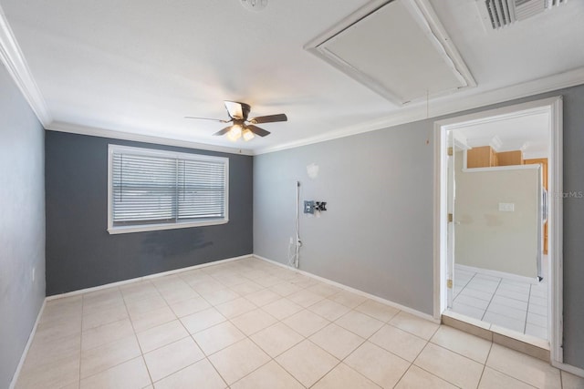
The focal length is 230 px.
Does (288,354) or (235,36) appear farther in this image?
(288,354)

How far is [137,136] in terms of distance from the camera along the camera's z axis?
3.61 meters

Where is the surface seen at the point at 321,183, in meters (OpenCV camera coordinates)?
(0.48, -0.18, 3.71)

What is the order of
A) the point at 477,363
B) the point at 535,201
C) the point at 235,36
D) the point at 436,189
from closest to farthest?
the point at 235,36 → the point at 477,363 → the point at 436,189 → the point at 535,201

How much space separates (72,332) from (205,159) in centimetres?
304

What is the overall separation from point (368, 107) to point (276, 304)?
2.62 m

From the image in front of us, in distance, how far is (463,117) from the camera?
7.61 ft

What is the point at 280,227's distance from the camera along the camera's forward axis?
14.7ft

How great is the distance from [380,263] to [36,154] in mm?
4236

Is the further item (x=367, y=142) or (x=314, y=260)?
(x=314, y=260)

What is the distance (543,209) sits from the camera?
4.09 m

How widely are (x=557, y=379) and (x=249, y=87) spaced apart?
3.37m

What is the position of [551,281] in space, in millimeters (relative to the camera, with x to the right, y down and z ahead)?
(2128, 711, 1869)

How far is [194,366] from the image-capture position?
1.87 metres

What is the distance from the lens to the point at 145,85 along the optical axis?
2.00 metres

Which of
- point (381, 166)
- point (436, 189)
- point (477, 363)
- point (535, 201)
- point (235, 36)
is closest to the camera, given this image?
point (235, 36)

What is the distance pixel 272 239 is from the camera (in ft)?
15.3

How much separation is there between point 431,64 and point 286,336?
8.73 ft

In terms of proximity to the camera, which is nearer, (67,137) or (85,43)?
(85,43)

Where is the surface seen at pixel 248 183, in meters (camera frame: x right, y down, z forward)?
(-0.97, -0.24, 5.10)

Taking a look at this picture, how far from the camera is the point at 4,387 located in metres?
1.48

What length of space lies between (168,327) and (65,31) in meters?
2.61

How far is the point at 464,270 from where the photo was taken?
4152 millimetres
